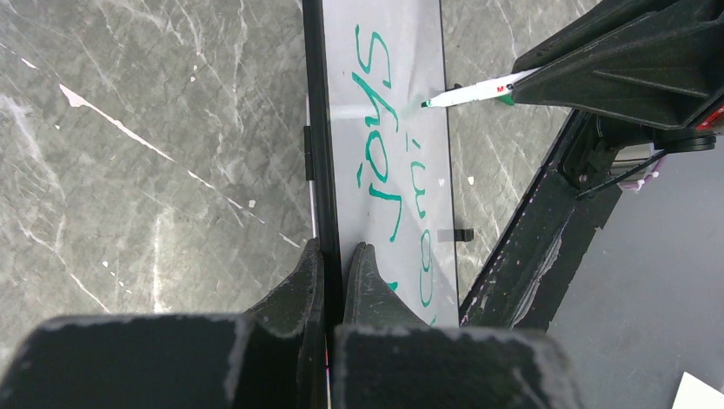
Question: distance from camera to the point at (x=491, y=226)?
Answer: The depth is 443 millimeters.

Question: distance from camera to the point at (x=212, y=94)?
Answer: The depth is 335 millimeters.

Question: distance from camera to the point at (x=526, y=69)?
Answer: The depth is 194 millimeters.

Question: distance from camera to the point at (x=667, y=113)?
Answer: The depth is 181 millimeters.

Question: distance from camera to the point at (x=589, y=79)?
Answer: The depth is 178 millimeters.

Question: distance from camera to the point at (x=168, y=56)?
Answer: The depth is 323 millimeters.

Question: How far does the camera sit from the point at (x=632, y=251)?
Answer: The point at (x=632, y=251) sits about 526 millimeters away.

